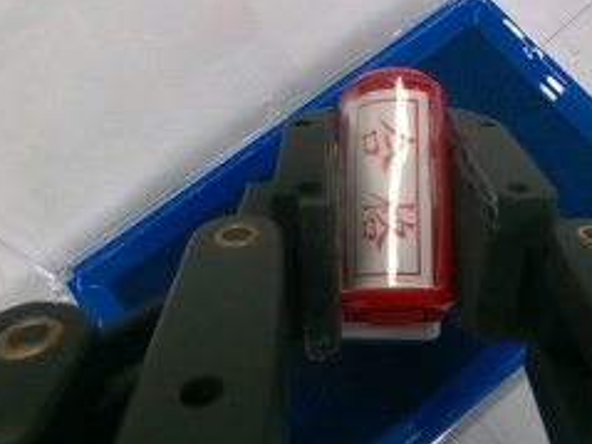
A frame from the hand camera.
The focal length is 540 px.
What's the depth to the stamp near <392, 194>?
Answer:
0.099 metres
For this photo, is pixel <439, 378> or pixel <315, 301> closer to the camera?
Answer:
pixel <315, 301>
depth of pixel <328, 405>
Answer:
0.121 metres
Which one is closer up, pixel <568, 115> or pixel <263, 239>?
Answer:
pixel <263, 239>
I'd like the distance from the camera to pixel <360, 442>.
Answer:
0.118 metres
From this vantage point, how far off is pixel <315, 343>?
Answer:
0.093 metres
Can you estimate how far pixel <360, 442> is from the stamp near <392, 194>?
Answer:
0.057 metres
